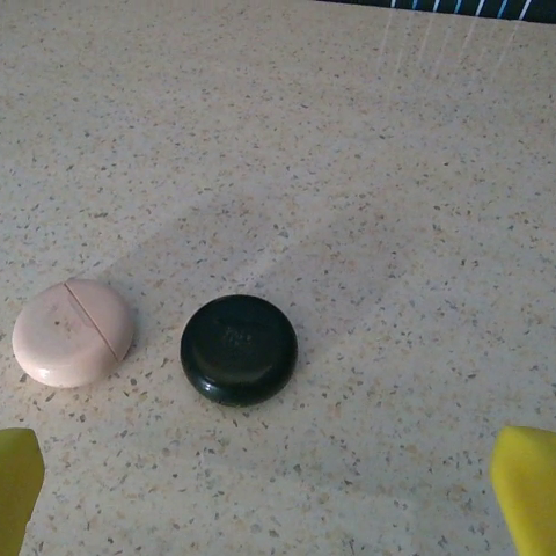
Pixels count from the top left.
### the black puck, width
In cm, please. Reply in plain English.
A grasp on the black puck requires a jaw opening of about 4.7 cm.

